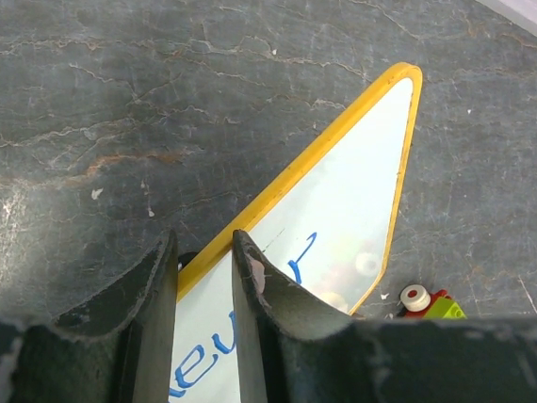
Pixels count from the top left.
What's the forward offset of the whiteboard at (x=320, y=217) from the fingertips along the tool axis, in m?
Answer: Approx. 0.033 metres
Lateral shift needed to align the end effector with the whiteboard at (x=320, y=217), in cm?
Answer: 5.6 centimetres to the right
